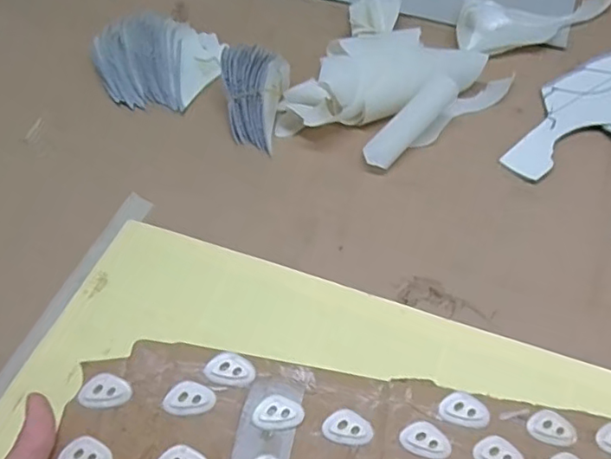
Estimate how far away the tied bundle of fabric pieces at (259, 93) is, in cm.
50.6
